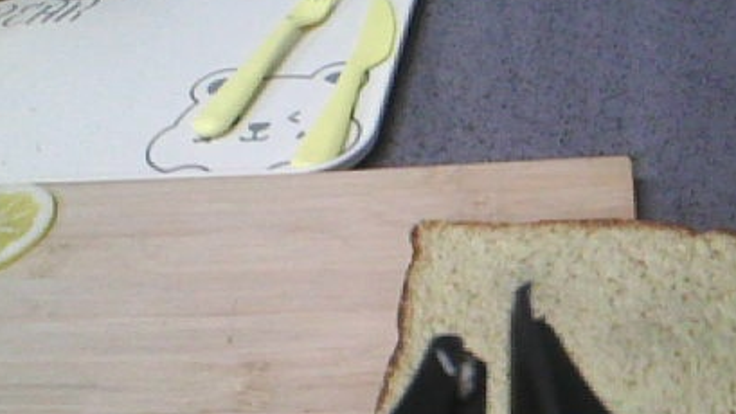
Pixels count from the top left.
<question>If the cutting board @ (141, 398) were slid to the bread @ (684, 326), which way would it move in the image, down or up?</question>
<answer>up</answer>
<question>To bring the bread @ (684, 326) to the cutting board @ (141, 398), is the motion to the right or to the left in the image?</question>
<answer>left</answer>
